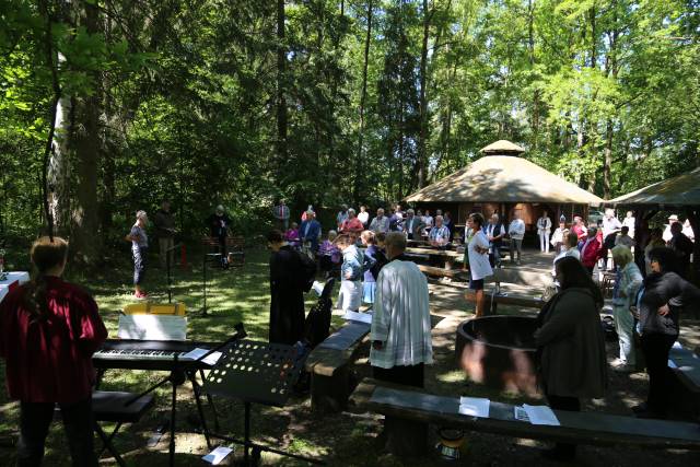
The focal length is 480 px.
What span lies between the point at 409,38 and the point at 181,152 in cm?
2016

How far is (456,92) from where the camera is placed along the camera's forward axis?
32812mm

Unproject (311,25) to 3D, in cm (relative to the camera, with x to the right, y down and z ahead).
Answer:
(-204, -1091, 2505)

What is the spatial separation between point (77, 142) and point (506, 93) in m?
30.4

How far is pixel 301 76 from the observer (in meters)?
22.7

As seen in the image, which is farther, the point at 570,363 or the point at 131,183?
the point at 131,183

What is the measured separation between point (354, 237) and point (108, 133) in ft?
30.3

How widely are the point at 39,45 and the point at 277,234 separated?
2.91 metres

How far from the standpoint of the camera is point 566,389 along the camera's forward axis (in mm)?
3926

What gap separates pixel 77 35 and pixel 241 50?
56.6ft

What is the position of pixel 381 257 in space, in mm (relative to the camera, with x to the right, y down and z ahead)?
(543, 419, 8305)

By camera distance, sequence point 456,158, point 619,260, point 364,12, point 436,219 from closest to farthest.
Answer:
point 619,260
point 436,219
point 364,12
point 456,158

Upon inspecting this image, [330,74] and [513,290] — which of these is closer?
[513,290]

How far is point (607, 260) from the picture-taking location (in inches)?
573

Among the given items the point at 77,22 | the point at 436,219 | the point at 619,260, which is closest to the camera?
the point at 619,260

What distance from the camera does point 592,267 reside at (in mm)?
9758

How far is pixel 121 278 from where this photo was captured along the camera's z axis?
12.0 m

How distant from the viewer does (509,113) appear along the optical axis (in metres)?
36.1

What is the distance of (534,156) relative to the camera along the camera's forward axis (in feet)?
108

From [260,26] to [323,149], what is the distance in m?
6.40

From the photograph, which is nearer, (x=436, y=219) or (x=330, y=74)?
(x=436, y=219)

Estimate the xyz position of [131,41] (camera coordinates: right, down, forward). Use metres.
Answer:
(-4.28, -3.77, 9.35)

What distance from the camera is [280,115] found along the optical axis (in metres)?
23.4
